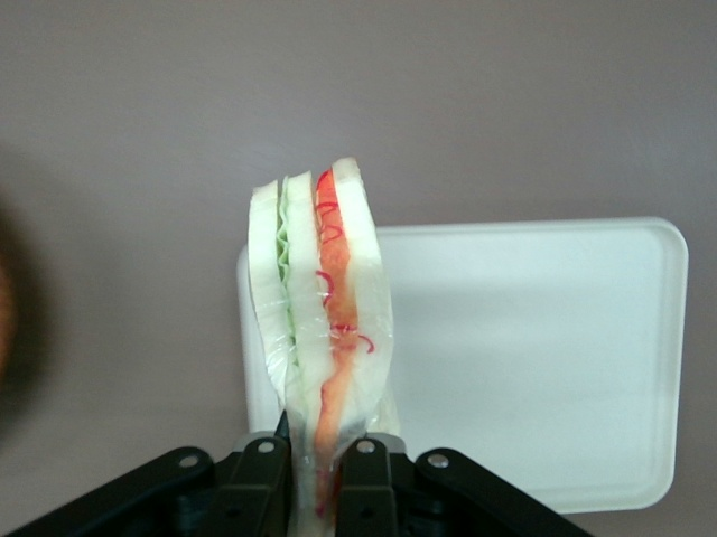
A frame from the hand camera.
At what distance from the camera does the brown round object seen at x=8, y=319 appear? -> ~34.0 centimetres
